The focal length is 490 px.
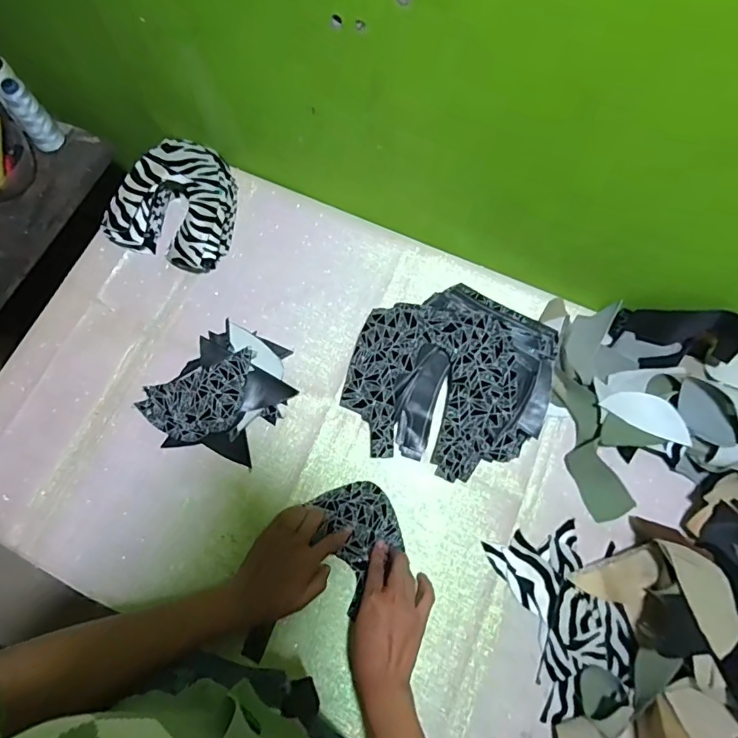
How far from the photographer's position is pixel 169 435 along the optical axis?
612mm

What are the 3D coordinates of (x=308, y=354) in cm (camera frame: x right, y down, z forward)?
(-8.6, -2.1, 67.4)

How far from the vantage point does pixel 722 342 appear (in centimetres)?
61.0

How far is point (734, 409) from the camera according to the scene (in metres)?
0.594

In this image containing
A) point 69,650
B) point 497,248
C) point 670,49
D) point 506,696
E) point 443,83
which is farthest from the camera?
point 497,248

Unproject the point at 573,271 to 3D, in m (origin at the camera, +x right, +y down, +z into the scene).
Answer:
(0.255, -0.125, 0.650)

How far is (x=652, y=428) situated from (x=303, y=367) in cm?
43.1

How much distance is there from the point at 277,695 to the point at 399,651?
0.476 ft

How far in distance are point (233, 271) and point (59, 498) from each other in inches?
15.03

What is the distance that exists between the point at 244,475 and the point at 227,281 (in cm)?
28.2

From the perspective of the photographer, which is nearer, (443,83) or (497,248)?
(443,83)

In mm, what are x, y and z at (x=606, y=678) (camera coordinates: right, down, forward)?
(256, 338, 578)

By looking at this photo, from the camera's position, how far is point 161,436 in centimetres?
61.6

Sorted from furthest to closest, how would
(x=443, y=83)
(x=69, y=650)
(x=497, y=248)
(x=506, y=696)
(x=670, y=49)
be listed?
(x=497, y=248), (x=506, y=696), (x=443, y=83), (x=670, y=49), (x=69, y=650)

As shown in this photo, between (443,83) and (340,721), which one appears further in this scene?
(340,721)

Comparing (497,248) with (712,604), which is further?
(497,248)

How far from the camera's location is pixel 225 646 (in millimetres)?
551

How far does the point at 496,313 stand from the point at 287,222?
13.03 inches

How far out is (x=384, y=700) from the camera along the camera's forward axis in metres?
0.464

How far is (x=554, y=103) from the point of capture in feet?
1.520

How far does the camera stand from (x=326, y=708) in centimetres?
54.6

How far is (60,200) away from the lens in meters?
0.733

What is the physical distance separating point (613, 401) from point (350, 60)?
19.51 inches
